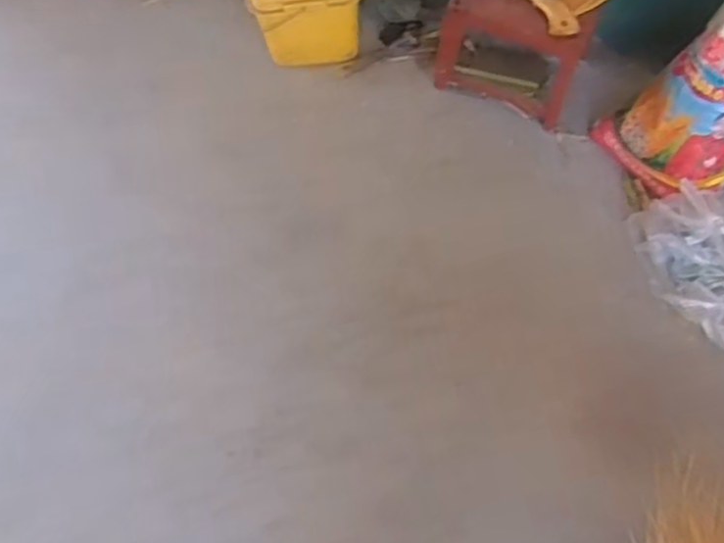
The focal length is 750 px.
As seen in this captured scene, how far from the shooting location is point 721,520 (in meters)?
1.033

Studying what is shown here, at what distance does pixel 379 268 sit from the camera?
5.221 ft

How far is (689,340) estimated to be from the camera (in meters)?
1.504

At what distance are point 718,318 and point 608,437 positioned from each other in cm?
35.2

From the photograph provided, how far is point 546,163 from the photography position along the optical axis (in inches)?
64.84

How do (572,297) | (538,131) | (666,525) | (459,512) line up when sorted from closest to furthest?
(666,525) < (459,512) < (572,297) < (538,131)

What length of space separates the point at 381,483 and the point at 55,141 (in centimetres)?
100.3

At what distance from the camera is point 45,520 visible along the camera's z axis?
1391mm

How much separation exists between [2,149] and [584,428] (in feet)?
4.391

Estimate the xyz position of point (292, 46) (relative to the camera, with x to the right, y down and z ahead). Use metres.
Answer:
(-0.165, -0.540, 1.776)

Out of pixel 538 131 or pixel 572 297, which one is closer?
pixel 572 297

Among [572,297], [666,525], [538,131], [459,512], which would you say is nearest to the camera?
[666,525]

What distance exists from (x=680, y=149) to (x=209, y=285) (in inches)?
39.39

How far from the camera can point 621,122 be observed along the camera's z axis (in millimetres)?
1614

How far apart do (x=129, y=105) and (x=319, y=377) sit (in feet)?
2.453

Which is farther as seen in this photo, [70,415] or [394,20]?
[394,20]

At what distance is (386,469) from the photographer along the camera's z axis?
144.5 cm

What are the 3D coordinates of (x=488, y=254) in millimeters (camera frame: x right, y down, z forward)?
(270, -38, 1580)

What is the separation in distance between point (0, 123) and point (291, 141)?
25.13 inches

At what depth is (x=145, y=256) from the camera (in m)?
1.549

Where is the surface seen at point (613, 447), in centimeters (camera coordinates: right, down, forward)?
(47.1, 32.6, 140.2)

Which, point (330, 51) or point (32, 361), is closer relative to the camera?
point (32, 361)

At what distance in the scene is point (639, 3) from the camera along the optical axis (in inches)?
61.92
